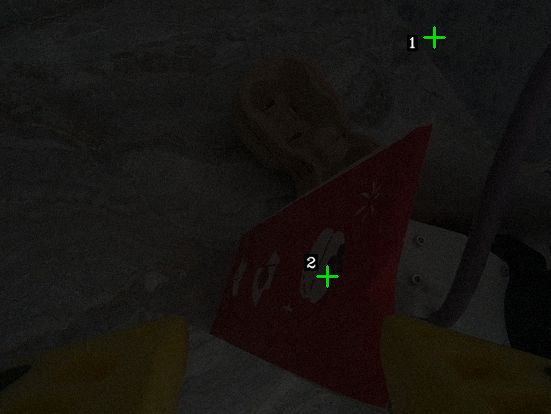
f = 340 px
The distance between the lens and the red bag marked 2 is 15cm.
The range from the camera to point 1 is 65cm.
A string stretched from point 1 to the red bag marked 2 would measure 67cm.
